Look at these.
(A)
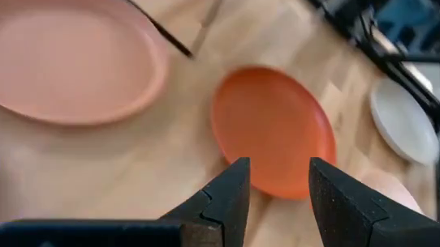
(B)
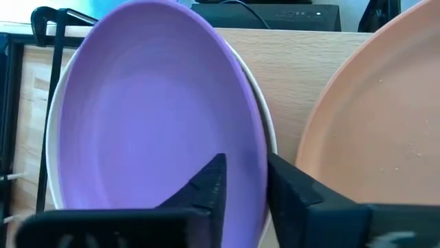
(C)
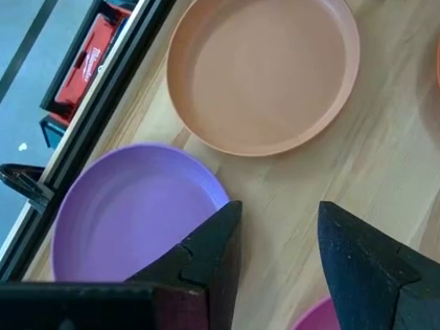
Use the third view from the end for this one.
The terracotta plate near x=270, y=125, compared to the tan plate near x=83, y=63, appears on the right side in the image.
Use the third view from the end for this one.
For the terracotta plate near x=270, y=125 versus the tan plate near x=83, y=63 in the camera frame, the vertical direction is down.
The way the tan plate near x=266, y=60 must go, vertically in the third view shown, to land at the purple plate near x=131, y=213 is down.
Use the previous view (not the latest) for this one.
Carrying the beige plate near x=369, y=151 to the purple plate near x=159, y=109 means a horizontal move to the left in the frame.
